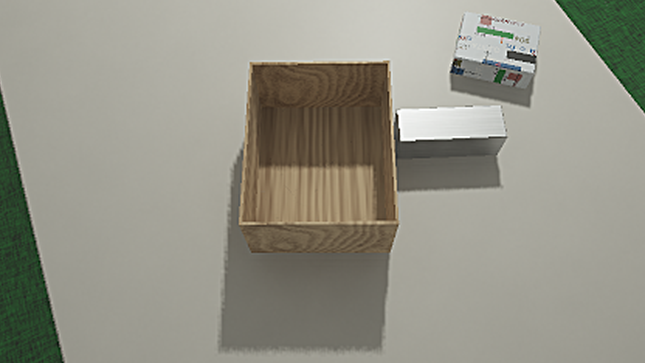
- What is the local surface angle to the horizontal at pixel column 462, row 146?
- 89°.
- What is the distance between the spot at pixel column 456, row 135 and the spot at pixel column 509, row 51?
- 11 cm.
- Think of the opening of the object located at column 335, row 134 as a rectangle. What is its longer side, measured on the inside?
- 13 cm.
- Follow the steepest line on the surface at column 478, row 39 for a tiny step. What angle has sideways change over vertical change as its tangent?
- 90°.
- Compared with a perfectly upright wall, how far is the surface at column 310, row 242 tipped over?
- 0°.
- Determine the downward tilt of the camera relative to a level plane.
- 66°.
